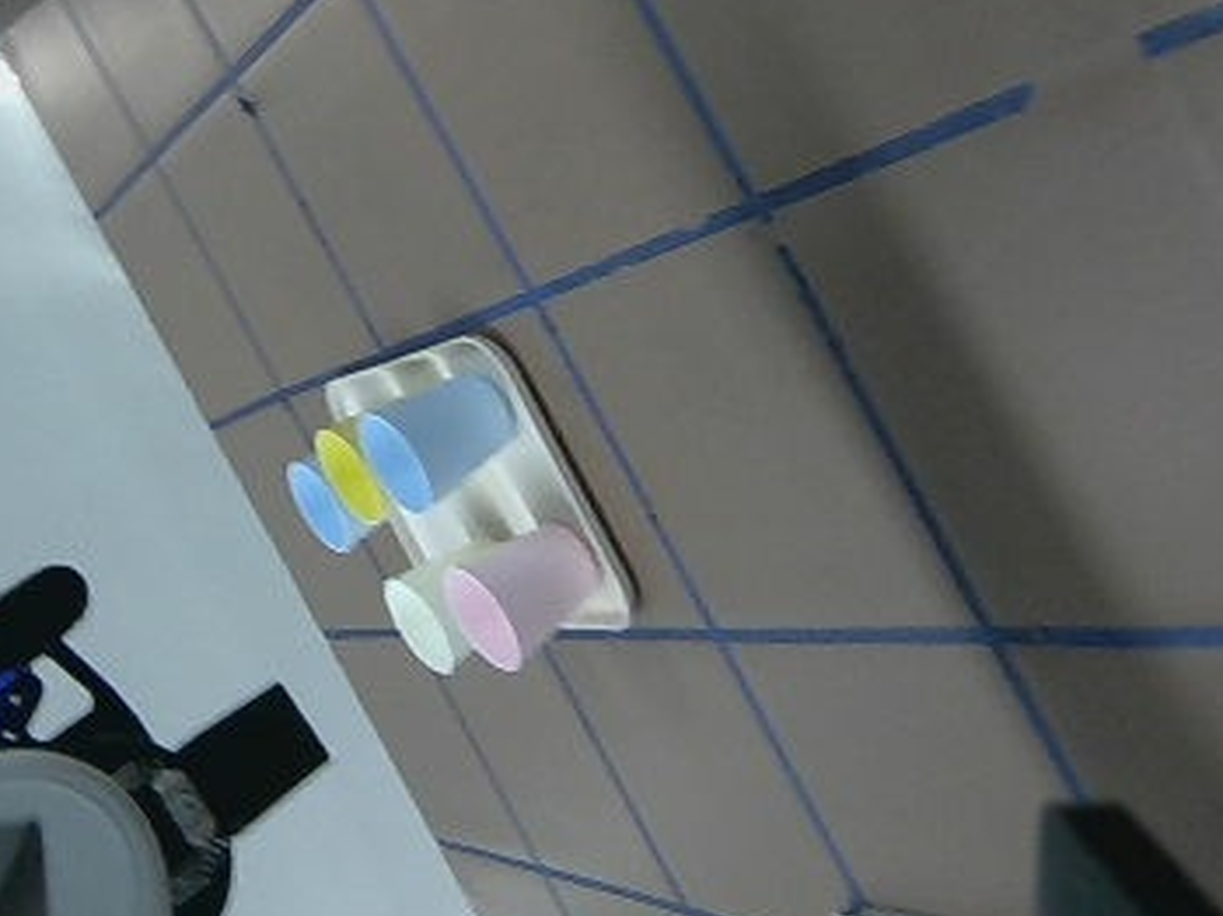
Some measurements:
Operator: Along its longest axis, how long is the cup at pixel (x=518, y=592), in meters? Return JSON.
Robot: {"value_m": 0.097}
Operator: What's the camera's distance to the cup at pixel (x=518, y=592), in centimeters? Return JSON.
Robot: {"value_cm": 105.2}
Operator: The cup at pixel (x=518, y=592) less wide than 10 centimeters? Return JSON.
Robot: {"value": true}
